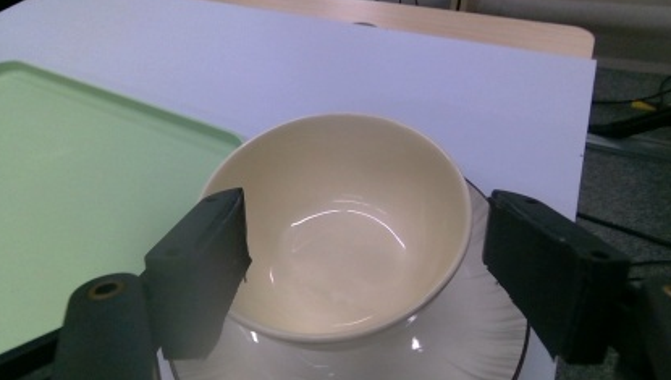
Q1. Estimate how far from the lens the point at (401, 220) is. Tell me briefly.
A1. About 190 mm from the camera.

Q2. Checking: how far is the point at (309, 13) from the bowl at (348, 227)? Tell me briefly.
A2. 374 mm

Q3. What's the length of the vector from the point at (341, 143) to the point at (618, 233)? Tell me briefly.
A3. Straight line: 1115 mm.

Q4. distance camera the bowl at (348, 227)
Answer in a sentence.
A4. I'd say 198 mm.

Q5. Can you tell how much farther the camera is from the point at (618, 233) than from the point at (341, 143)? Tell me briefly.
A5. 781 mm behind.

